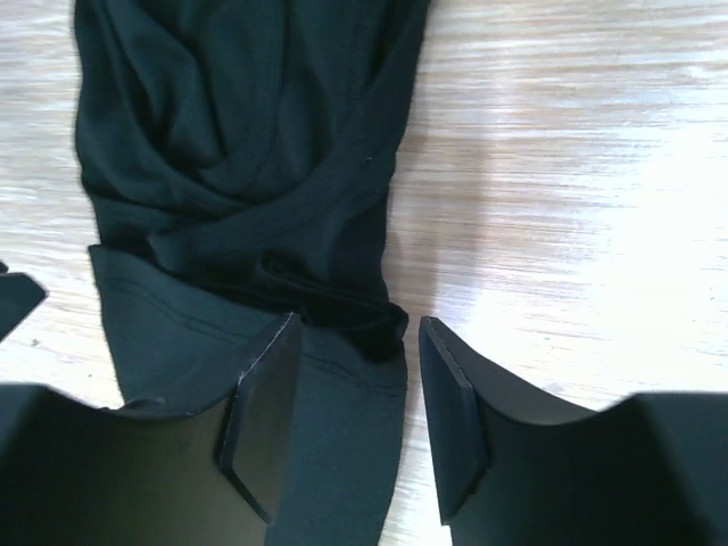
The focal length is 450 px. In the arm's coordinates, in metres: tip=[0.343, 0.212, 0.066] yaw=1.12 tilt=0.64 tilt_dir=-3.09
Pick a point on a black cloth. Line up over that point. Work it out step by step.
Black cloth: pixel (241, 124)
Going straight down, the gripper lands at: (398, 279)
Gap right in the image ≈ -0.070 m
Gap up in the image ≈ 0.064 m
Image right, in the arm's axes = (cos(yaw), sin(yaw)) = (cos(1.12), sin(1.12)) = (0.436, 0.900)
Image up, in the arm's axes = (-sin(yaw), cos(yaw)) = (-0.900, 0.436)
Move = gap right × image right + gap up × image up = -0.070 × (0.436, 0.900) + 0.064 × (-0.900, 0.436) = (-0.088, -0.035) m
Goal = tip + move = (0.343, 0.212) + (-0.088, -0.035) = (0.255, 0.177) m
Length of the move = √((-0.088)² + (-0.035)²) = 0.095 m
Lined up before moving (within 0.02 m)? 0.095 ≥ 0.02, so no
